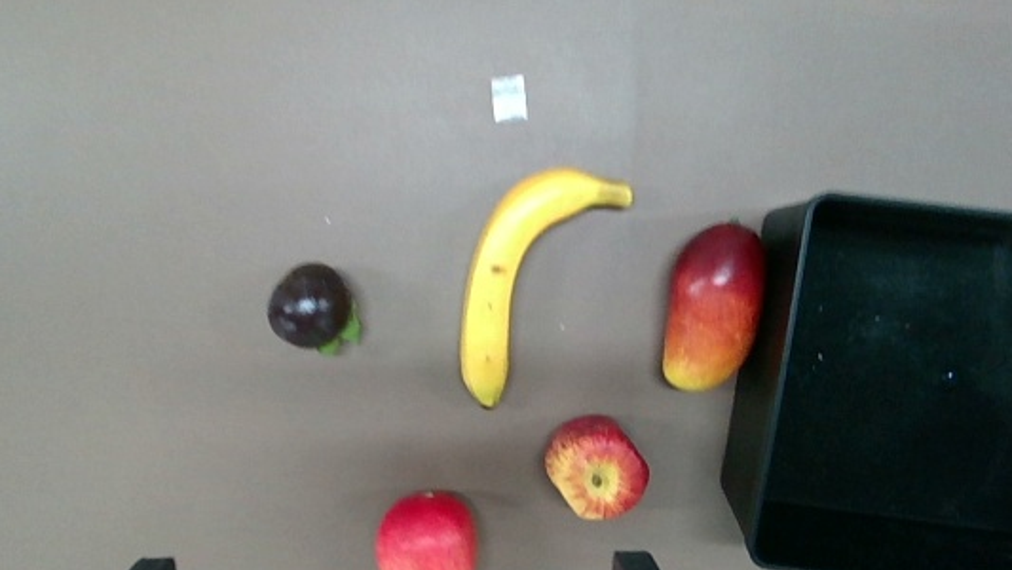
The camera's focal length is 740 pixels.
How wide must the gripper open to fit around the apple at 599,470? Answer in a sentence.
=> To grasp the apple at 599,470, the gripper must open about 5.9 cm.
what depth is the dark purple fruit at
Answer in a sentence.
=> From the viewpoint of this photo, the dark purple fruit is 51.6 cm away.
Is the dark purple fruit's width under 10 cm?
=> Yes.
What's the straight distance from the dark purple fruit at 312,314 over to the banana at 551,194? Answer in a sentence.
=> The Euclidean distance from the dark purple fruit at 312,314 to the banana at 551,194 measures 18.7 cm.
